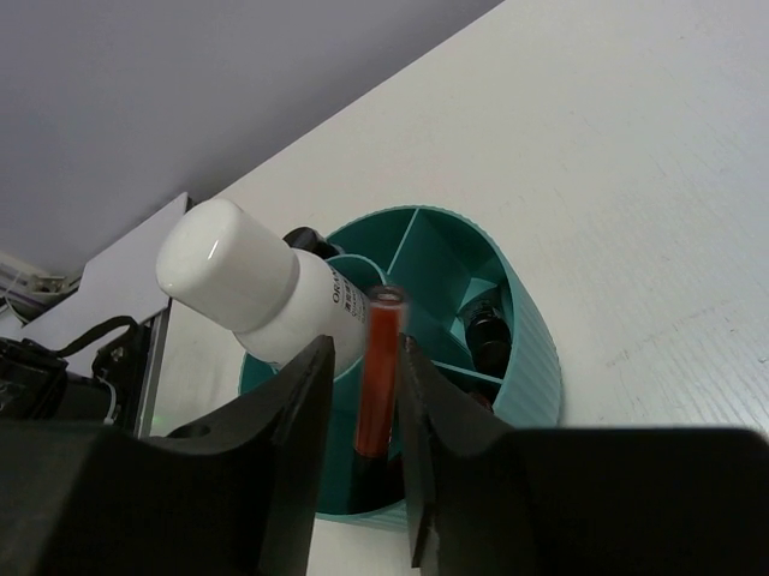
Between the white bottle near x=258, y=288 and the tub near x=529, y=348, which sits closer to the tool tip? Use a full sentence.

Considering the white bottle near x=258, y=288 and the tub near x=529, y=348, the one nearest the gripper tips turns out to be the white bottle.

